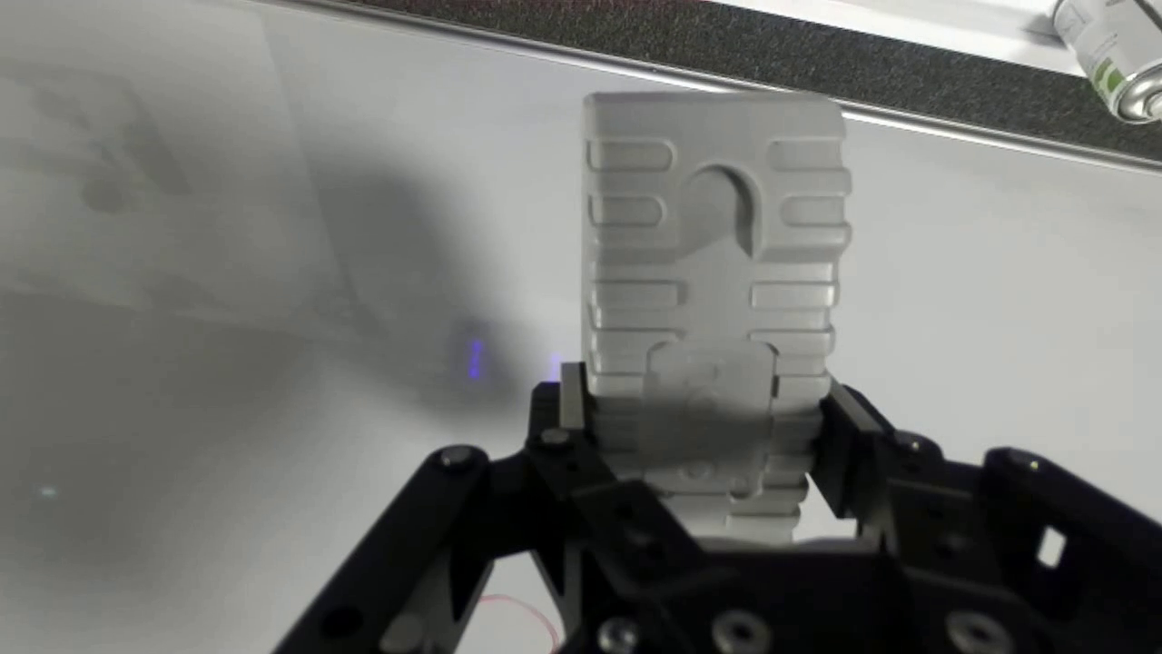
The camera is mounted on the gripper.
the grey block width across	5.3 centimetres
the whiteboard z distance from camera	55.8 centimetres
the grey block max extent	9.5 centimetres
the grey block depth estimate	13.9 centimetres
